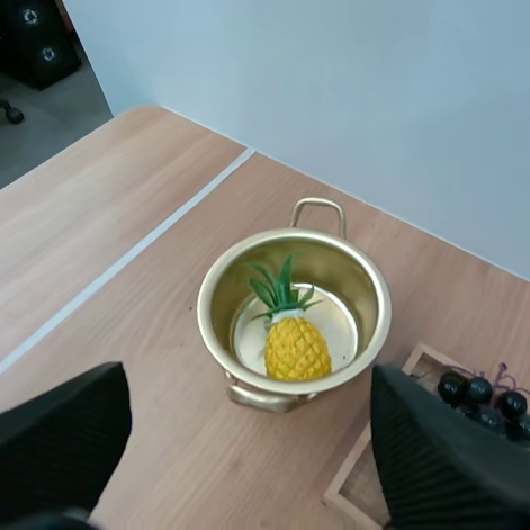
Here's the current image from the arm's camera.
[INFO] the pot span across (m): 0.162
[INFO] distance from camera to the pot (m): 0.435
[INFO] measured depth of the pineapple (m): 0.361
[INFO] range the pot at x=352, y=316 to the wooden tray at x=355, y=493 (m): 0.159
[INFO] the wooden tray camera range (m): 0.343
